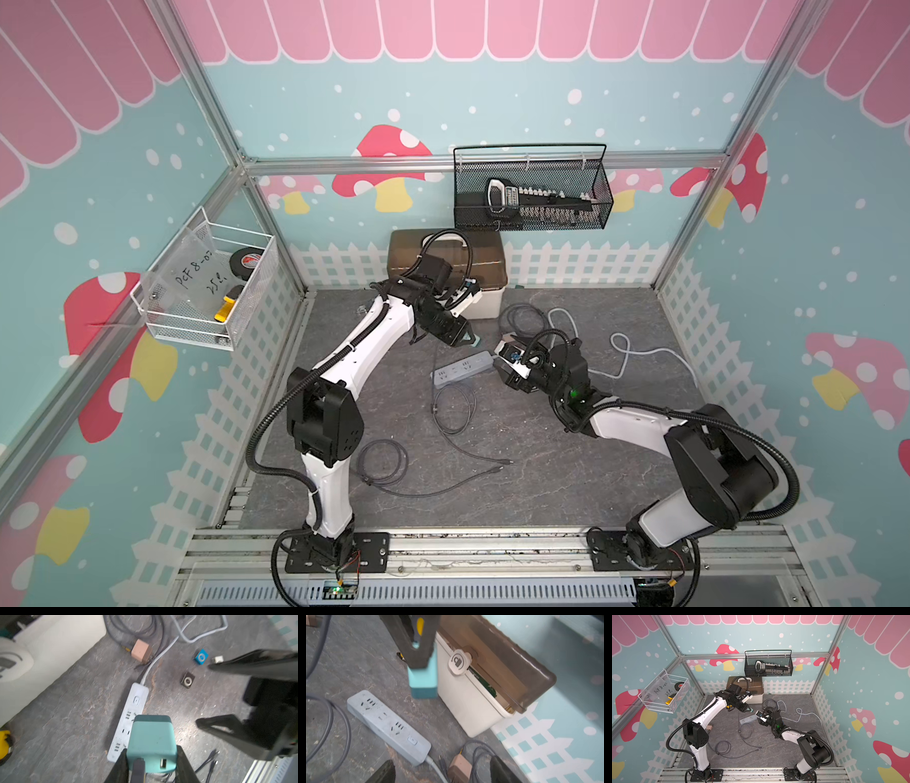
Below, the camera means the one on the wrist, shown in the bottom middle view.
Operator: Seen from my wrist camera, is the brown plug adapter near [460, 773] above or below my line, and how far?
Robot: Down 5.9 inches.
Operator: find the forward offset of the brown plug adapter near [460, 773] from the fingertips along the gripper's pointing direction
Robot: 3.9 inches.
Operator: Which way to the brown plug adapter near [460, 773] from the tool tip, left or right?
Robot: Right.
